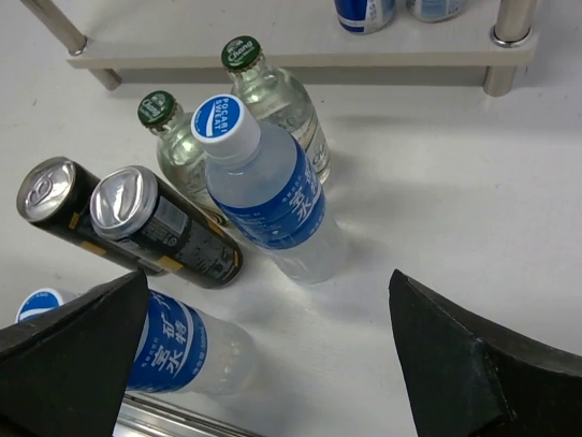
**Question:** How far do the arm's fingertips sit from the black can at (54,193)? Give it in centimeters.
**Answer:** The fingertips are 23.0 cm from the black can at (54,193).

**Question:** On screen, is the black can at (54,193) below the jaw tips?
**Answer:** No.

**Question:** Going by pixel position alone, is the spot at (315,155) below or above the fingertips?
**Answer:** The spot at (315,155) appears above the fingertips in the camera image.

